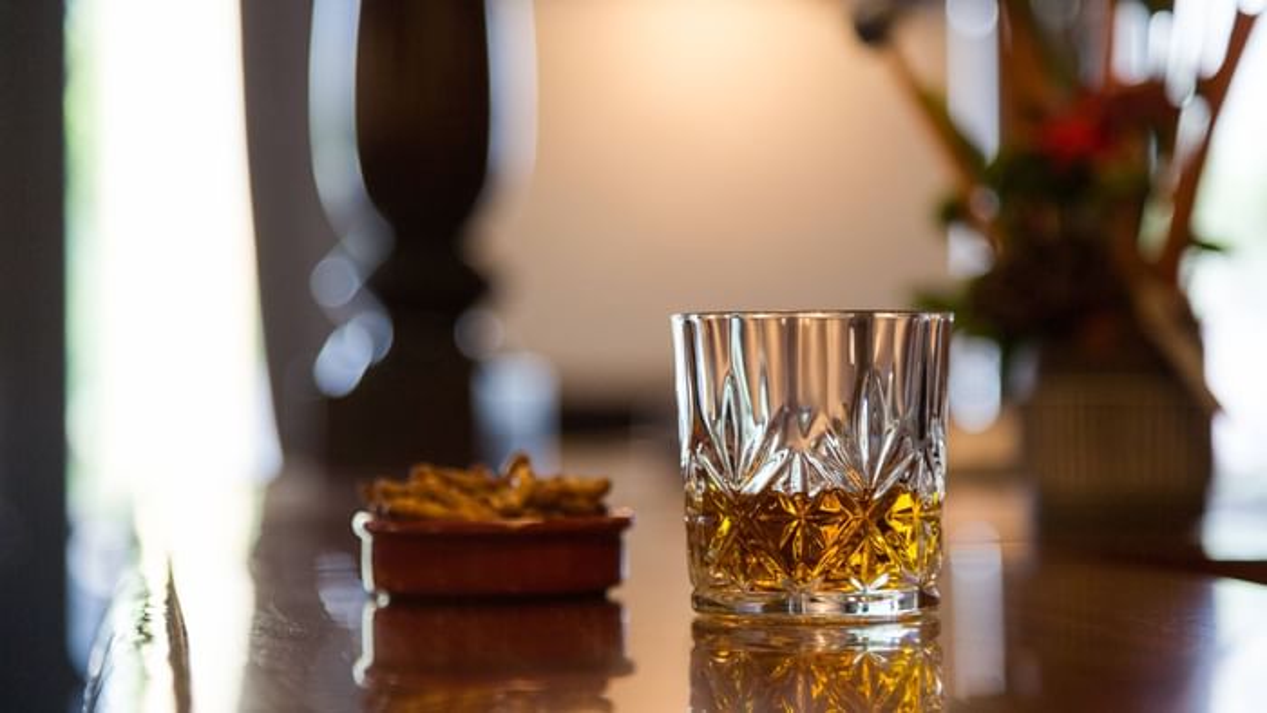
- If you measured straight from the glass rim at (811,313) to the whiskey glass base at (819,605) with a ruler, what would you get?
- 0.090 metres.
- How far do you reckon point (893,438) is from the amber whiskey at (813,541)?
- 0.043 metres.
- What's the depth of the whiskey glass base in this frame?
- 0.877 metres.
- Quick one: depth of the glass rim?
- 0.874 metres.
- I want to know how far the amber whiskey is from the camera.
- 0.884 metres.
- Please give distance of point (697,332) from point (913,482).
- 0.083 metres.
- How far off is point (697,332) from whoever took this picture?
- 0.905 metres.
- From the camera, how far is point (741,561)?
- 0.893 metres.
